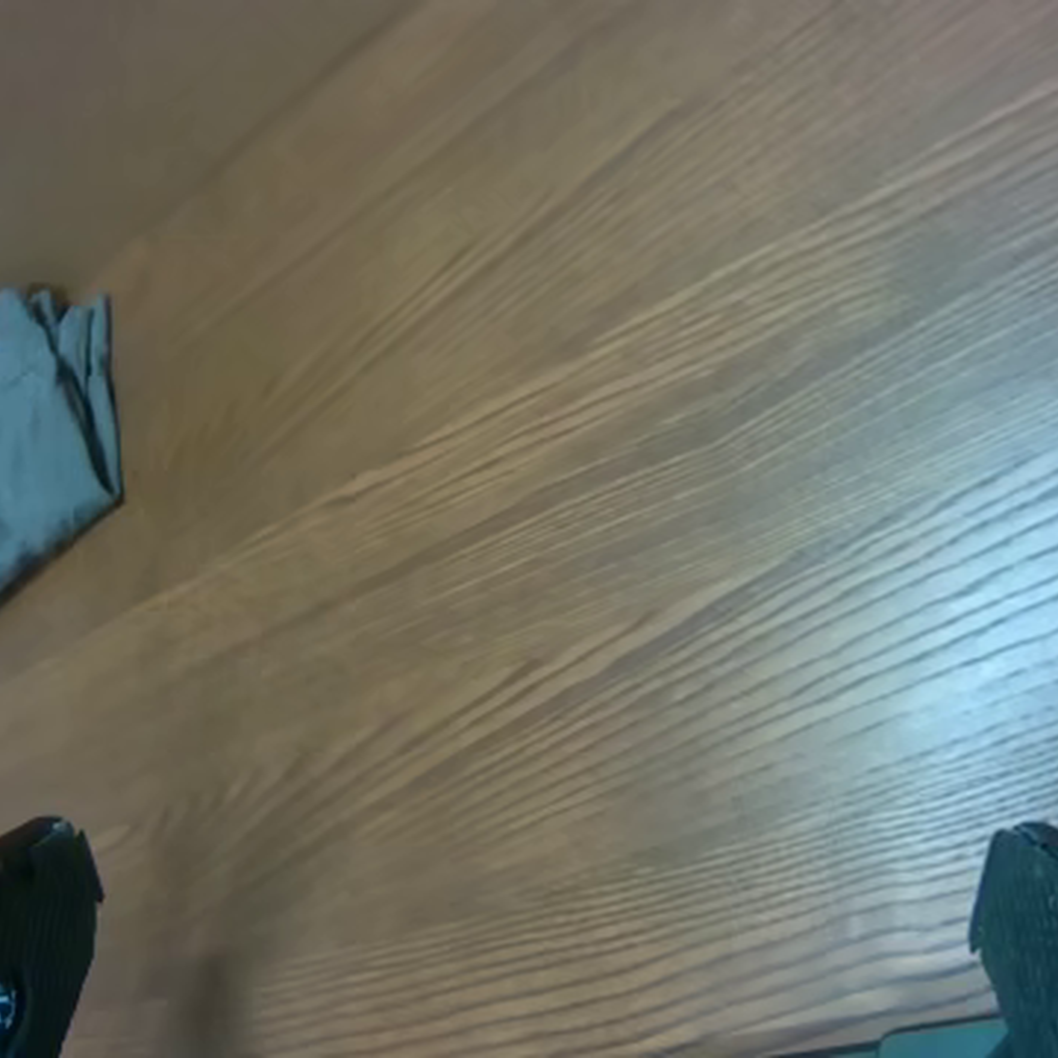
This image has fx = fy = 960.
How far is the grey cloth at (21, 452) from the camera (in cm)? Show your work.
Real span ≈ 27.5 cm
Endpoints: (9, 584), (37, 294)
Span in the image = √((37 - 9)² + (584 - 294)²) = 291 px
Depth = focal length · real span / span in the image = 960 · 27.5 / 291 = 90.7 cm
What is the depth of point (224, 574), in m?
0.695
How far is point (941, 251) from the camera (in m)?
0.443
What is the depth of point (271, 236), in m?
0.764
